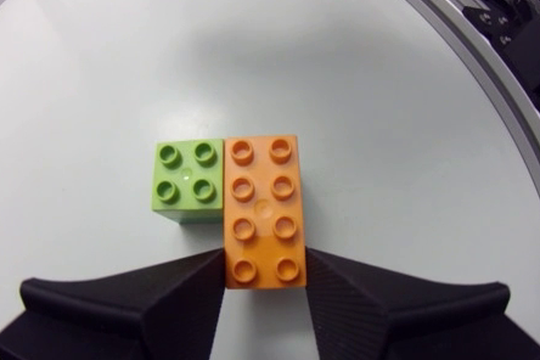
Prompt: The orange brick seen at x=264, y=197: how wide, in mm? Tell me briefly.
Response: My estimate is 31mm.

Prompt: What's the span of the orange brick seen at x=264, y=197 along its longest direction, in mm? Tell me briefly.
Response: 63mm, roughly.

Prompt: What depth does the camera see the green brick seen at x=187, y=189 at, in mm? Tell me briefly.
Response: Maybe 114mm.

